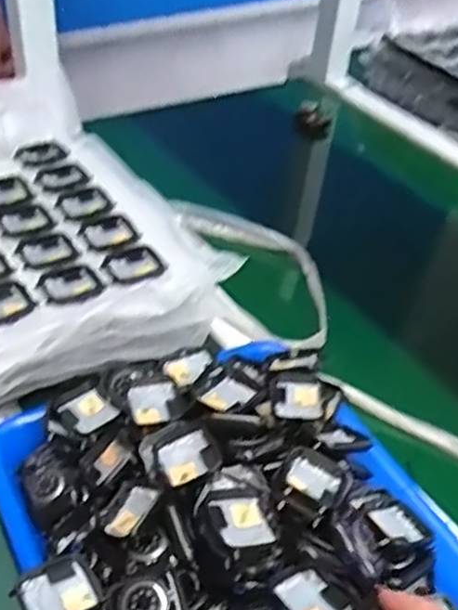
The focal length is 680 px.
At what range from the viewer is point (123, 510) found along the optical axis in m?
0.403

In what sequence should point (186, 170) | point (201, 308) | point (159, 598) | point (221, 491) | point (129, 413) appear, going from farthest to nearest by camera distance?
1. point (186, 170)
2. point (201, 308)
3. point (129, 413)
4. point (221, 491)
5. point (159, 598)

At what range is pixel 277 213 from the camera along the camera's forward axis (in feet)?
3.743

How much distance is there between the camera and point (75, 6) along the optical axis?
1371mm

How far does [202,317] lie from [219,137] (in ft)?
1.971

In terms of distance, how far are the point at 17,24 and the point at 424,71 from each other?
0.507 m

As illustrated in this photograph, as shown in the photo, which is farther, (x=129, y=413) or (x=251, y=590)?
(x=129, y=413)

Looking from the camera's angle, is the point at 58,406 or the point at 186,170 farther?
the point at 186,170

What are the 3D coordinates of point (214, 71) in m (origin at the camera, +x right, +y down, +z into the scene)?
(-0.041, -0.556, 1.747)

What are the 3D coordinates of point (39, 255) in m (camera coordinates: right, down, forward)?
(-0.154, -0.037, 0.550)

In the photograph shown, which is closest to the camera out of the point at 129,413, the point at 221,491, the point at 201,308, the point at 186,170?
the point at 221,491

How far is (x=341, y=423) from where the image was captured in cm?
46.8

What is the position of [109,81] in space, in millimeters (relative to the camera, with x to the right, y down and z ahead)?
(-271, -488, 1585)

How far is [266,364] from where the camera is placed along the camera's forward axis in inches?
20.00

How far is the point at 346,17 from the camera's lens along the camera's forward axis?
38.53 inches

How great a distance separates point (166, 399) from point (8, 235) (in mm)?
216

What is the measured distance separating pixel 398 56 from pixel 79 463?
2.426 feet

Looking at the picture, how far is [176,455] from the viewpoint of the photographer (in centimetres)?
41.2

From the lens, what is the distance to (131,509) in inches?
15.99

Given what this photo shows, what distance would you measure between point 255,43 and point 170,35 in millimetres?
267

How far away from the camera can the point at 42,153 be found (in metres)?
0.664

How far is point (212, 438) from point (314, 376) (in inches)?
4.15

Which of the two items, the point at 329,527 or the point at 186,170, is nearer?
the point at 329,527
